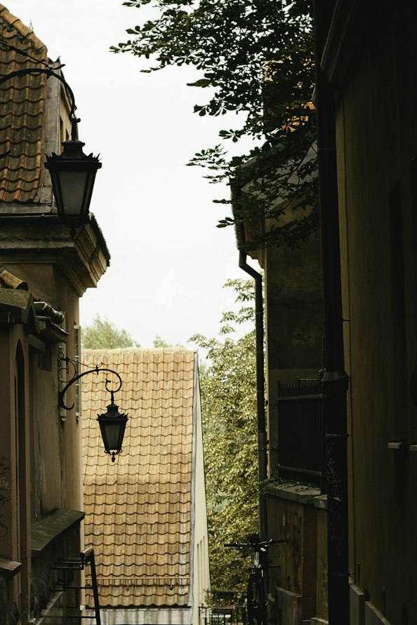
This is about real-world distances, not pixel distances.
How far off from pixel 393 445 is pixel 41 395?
29.1ft

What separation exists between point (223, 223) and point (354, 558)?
488 centimetres

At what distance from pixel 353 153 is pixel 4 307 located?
3.46 metres

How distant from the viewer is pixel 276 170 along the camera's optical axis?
16.2 metres

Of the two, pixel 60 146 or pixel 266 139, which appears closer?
pixel 266 139

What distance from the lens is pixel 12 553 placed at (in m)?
12.9

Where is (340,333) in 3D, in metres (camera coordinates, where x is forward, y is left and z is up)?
(12.19, -1.14, -0.18)

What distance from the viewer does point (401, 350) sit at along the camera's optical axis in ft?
31.5

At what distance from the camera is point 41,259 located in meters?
18.6

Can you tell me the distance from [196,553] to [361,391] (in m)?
20.9

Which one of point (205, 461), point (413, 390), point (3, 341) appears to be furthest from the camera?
point (205, 461)

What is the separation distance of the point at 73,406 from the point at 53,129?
4.38 meters

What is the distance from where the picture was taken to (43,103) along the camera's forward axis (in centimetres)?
1950

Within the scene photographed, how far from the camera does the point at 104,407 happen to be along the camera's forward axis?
32255 millimetres

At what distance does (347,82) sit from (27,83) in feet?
27.7

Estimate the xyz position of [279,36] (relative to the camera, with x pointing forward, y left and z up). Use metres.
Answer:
(15.45, -0.77, 3.00)

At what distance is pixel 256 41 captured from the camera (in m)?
15.5

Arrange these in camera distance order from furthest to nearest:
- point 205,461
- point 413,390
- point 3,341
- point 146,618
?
1. point 205,461
2. point 146,618
3. point 3,341
4. point 413,390

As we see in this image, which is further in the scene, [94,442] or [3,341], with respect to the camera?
[94,442]

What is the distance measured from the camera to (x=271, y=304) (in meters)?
20.5

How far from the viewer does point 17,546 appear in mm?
13422

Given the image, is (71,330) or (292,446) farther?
(71,330)

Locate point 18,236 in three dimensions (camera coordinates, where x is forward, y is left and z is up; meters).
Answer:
(18.36, 2.48, 0.99)
